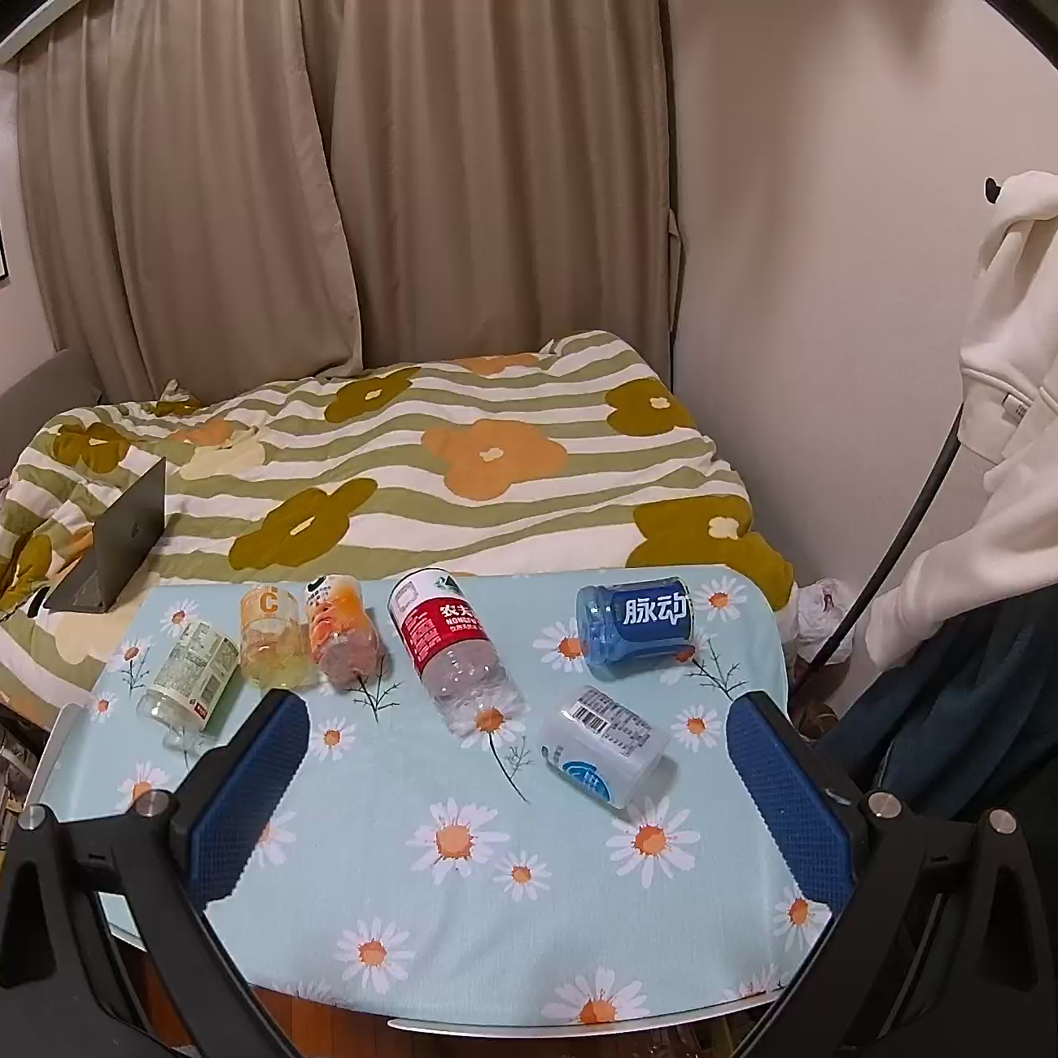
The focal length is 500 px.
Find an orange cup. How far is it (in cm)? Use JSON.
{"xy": [343, 640], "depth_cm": 37.6}
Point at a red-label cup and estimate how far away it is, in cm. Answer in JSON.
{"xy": [449, 635], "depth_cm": 36.7}
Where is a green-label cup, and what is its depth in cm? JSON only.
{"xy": [187, 674], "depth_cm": 34.8}
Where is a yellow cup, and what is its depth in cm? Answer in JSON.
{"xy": [274, 637], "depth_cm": 38.1}
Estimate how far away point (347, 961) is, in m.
0.232
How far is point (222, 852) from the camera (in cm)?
6.6
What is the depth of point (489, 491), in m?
0.920
